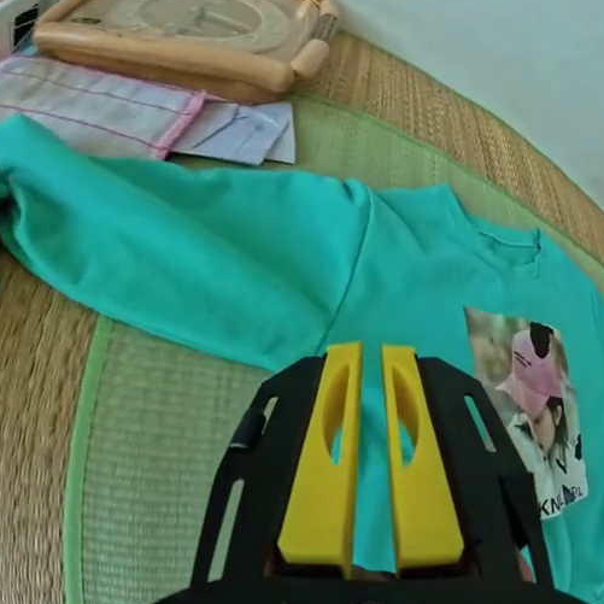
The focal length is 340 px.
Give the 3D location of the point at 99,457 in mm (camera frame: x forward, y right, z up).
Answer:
(297, -216, -146)

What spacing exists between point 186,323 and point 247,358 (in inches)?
2.90

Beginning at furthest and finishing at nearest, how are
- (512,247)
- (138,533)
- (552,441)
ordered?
(512,247) > (552,441) > (138,533)

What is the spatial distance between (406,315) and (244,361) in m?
0.231

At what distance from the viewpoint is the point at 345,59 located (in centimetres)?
70.7

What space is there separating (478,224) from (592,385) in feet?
1.482

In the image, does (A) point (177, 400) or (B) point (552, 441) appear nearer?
(A) point (177, 400)

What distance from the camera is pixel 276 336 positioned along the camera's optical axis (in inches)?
14.59

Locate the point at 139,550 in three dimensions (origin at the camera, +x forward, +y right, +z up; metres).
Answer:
(0.268, -0.180, -0.236)

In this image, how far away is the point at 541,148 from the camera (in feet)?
2.987

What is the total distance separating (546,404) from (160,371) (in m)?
0.612

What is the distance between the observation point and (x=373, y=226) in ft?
1.584

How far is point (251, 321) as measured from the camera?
14.46 inches

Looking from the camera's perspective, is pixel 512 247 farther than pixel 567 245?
No

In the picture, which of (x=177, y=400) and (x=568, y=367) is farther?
(x=568, y=367)

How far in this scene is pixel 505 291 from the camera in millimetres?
547

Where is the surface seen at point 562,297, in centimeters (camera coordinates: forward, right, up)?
(62.4, 58.4, 3.3)

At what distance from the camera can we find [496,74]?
75.8cm

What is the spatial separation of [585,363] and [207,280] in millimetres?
772

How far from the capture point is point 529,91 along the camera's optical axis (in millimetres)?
761

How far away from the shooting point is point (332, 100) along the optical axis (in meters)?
0.616

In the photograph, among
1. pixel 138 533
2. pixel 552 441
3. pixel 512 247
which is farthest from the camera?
pixel 512 247

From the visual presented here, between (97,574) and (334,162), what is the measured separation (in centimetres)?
63.5
